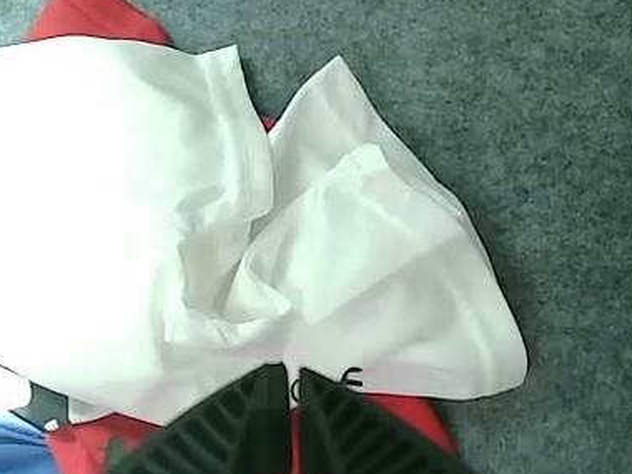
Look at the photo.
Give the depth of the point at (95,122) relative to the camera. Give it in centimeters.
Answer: Approximately 29.8 cm
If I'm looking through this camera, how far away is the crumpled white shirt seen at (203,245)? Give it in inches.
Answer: Approximately 10.7 in
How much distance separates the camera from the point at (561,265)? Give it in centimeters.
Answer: Approximately 30.8 cm
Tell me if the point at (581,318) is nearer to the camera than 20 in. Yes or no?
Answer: Yes
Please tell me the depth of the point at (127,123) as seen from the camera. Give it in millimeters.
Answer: Approximately 296 mm
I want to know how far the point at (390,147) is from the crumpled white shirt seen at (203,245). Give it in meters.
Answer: Approximately 0.091 m
